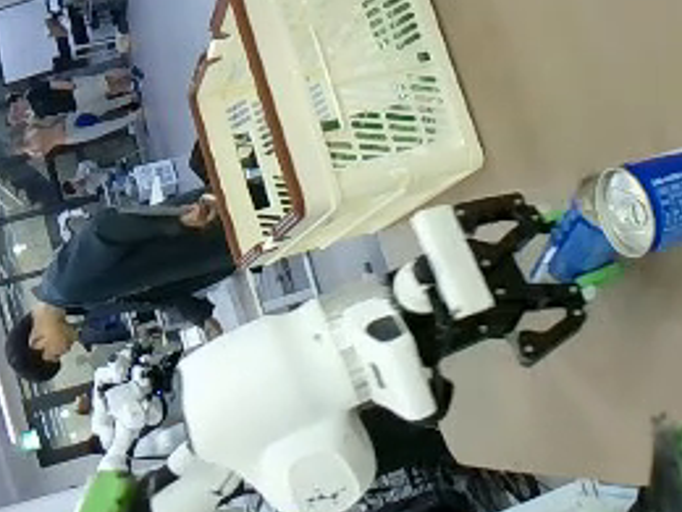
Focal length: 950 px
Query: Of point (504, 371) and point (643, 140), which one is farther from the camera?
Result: Point (504, 371), it's more distant.
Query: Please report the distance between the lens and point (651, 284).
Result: It's roughly 73.4 centimeters from the lens.
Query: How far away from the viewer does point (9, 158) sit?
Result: Its depth is about 545.4 centimeters.
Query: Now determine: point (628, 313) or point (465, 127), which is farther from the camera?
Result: The farther one is point (465, 127).
